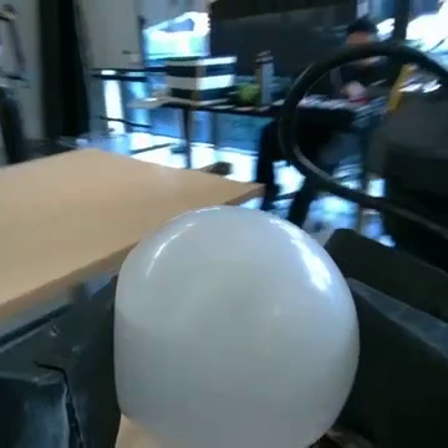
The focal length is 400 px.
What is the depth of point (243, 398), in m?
0.083
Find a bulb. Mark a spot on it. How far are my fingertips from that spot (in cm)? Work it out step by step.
Where the fingertips would meet: at (231, 298), depth ~ 11.0 cm
Bulb: at (238, 329), depth ~ 8.2 cm
Ahead = object depth - fingertip depth = 8.2 - 11.0 = -2.8 cm
Right of the fingertips ~ -0.1 cm
Down from the fingertips ~ 0.1 cm
Distance = sqrt(ahead**2 + right**2 + down**2) = sqrt((-2.8)**2 + (-0.1)**2 + 0.1**2) = 2.8 cm
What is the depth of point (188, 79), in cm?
235.3
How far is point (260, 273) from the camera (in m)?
0.085
